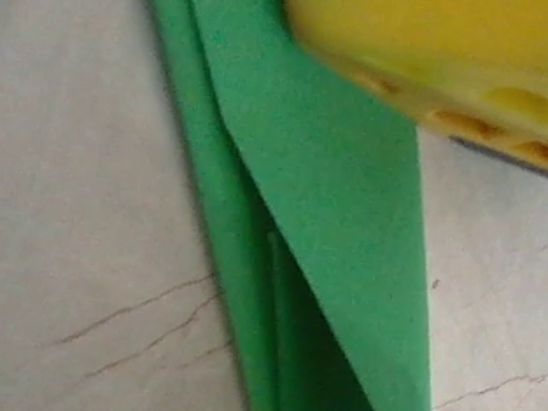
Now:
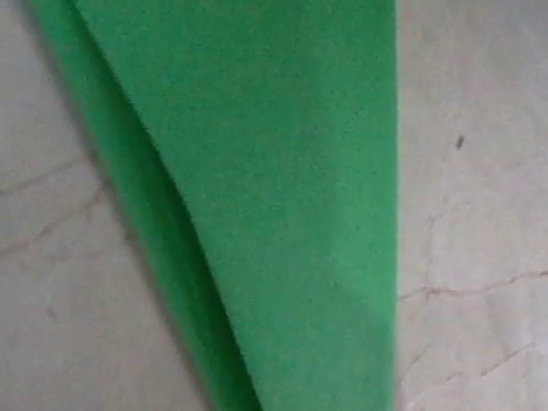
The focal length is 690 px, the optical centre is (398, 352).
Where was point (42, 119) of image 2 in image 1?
[164, 249]
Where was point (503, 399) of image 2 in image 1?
out of view
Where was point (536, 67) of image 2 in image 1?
[486, 228]
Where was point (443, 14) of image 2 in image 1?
[432, 184]
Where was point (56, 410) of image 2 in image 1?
out of view
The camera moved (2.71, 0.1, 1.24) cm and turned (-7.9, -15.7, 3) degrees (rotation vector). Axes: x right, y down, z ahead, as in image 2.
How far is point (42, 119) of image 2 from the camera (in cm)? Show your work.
In image 1: (164, 249)
Lens distortion: small
Without the rotation = (164, 249) rotated by (7.9, 15.7, -3) degrees = (351, 164)
Parallax in x = 351 - 42 = 309 px
Pixels from centre = 351 - 398 = -47 px
Depth = (focal length * move right - pixels from centre * move ahead) / parallax = (690 * 2.71 - (-47) * 1.24) / 309 = (1869.9 - (-58.28)) / 309 = 1928.18 / 309 = 6.2 cm
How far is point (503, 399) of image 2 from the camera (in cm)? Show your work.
In image 1: out of view, so can't triangulate
Depth by eye ~ 10.6 cm
